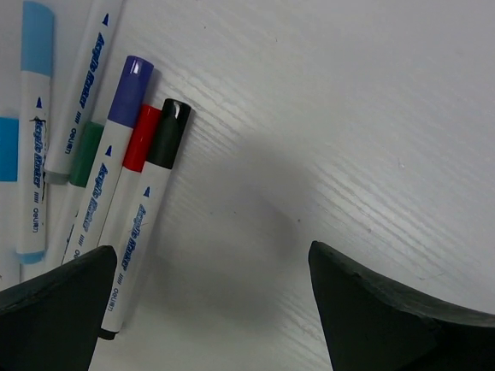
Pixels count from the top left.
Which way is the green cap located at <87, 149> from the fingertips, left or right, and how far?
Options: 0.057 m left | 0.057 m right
0.057 m left
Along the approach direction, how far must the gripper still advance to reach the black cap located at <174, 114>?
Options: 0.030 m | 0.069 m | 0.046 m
0.046 m
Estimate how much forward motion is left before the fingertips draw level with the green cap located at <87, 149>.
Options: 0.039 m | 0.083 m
0.039 m
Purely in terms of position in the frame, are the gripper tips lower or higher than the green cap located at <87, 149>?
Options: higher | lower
lower
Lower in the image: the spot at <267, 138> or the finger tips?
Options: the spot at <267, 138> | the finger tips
the finger tips
